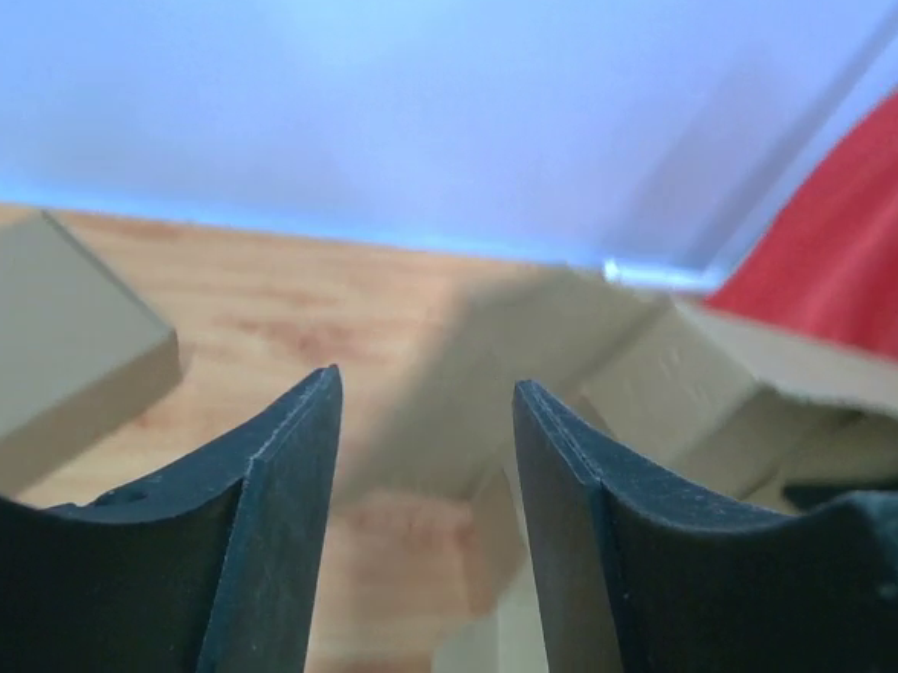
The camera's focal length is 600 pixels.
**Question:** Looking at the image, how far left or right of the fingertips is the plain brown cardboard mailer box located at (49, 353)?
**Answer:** About 28.0 cm left, I think.

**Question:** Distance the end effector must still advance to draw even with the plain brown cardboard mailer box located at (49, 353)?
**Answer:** It's 16.7 cm.

